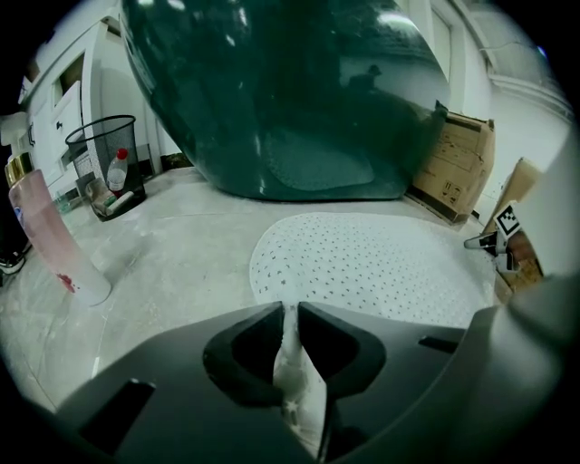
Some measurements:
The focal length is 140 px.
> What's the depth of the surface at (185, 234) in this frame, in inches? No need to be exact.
9 inches
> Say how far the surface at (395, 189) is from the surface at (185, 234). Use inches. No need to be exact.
27 inches
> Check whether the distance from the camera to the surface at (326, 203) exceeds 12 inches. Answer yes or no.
yes
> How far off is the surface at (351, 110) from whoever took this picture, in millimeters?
216 millimeters
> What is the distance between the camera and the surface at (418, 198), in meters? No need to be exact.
0.64 meters
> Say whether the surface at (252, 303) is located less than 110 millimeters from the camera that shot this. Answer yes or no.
no
